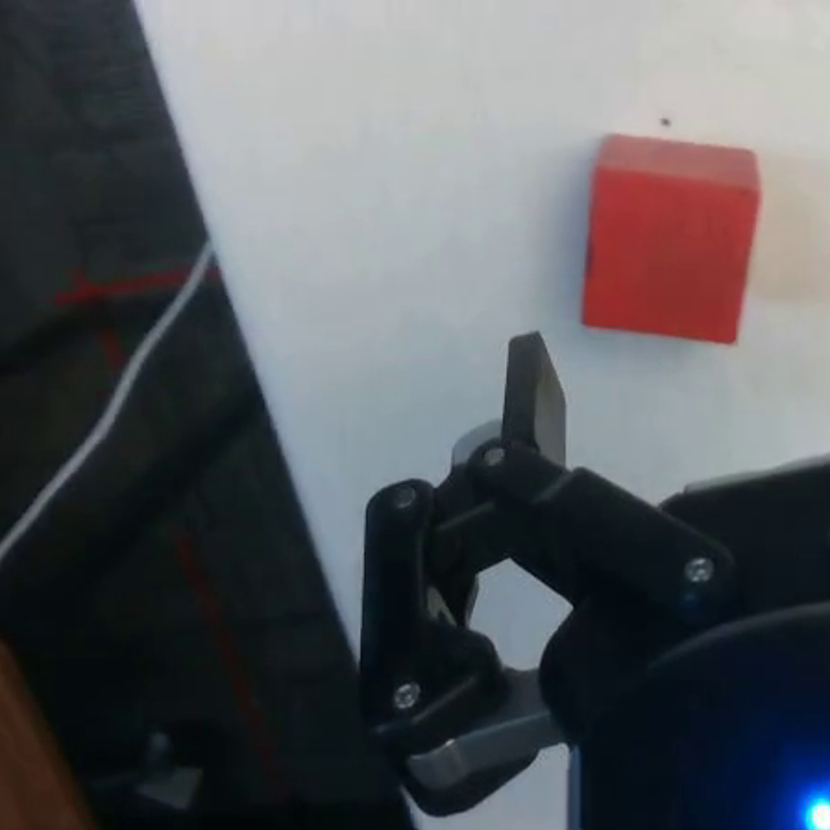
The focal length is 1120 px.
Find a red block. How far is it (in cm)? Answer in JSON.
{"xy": [675, 204], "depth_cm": 32.6}
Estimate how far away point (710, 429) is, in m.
0.411
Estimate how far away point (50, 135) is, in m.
1.232
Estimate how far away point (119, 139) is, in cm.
122.6
